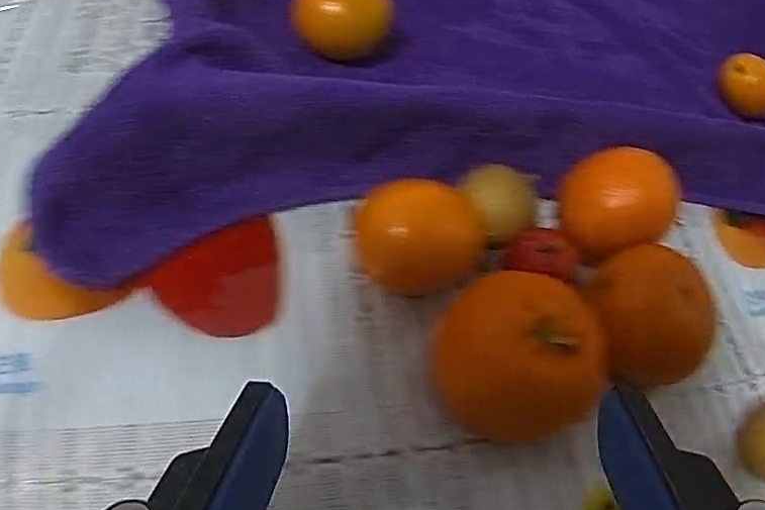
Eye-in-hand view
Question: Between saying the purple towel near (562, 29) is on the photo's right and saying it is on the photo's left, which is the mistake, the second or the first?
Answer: The second.

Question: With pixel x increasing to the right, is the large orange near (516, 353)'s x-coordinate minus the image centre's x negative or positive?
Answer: Positive.

